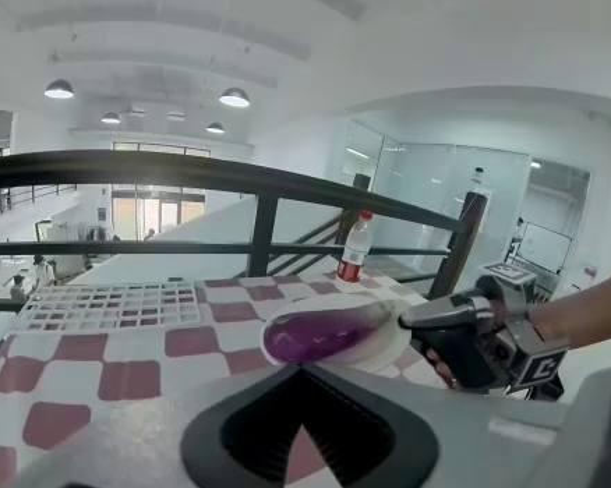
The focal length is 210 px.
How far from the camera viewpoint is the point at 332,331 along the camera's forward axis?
17.4 cm

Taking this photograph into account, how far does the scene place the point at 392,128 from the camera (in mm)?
3941

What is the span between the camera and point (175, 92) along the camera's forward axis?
446.0 cm

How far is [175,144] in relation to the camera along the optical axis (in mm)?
5540

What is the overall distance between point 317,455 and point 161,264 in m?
1.80

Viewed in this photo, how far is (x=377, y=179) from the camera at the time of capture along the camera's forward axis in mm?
4501

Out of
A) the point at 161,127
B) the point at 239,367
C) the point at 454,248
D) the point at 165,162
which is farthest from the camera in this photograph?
the point at 161,127

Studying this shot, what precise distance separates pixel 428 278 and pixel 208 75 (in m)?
5.86

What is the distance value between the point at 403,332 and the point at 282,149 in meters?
5.35

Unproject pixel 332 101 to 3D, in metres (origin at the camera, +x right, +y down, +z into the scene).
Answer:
(0.440, -2.260, 3.032)

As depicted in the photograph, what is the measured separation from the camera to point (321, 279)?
64.5 centimetres

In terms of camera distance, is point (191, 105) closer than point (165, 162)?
No

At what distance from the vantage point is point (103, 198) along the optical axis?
4957 mm

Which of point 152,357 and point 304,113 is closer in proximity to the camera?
point 152,357

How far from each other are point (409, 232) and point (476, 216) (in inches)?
109.99

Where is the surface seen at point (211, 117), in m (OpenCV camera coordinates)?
(-2.768, -3.865, 5.599)

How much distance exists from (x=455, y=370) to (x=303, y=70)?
203.20 inches

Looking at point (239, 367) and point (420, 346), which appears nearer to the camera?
point (420, 346)

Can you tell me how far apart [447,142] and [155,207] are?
8018mm

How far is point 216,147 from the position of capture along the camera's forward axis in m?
6.11

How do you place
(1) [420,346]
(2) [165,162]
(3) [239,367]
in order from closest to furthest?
(1) [420,346] < (3) [239,367] < (2) [165,162]

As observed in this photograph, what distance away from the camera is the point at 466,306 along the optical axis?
208 millimetres

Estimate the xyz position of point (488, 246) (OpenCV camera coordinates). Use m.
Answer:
(2.949, -0.028, 2.825)
